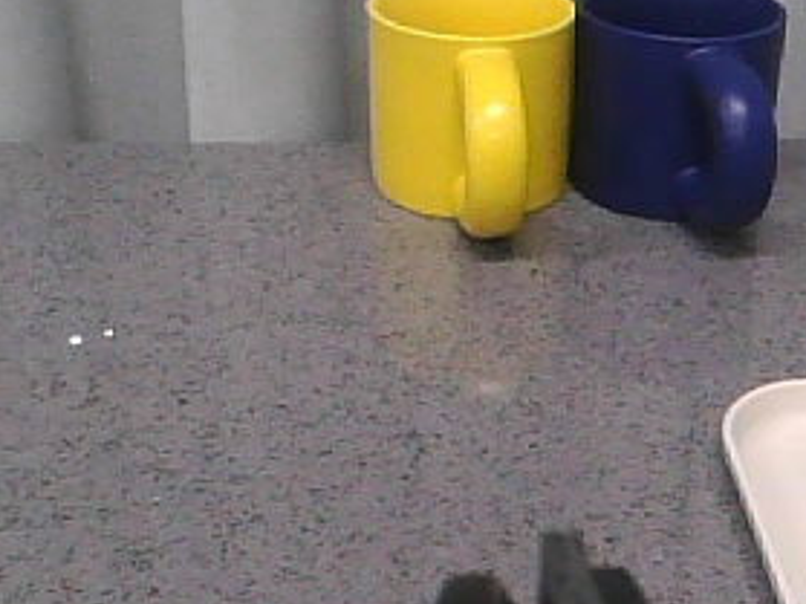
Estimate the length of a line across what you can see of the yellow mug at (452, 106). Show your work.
Real span ≈ 8.3 cm
Edges: (371, 106), (567, 106)
Span in pixels = 567 - 371 = 196 px
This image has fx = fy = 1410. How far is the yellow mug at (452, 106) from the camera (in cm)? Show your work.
Depth = focal length × real span / span in pixels = 1410 × 8.3 / 196 = 59.7 cm
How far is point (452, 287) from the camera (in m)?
0.55
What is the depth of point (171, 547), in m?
0.41
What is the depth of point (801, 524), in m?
0.42
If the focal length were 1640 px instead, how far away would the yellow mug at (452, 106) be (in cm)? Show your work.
Depth = focal length × real span / span in pixels = 1640 × 8.3 / 196 = 69.4 cm
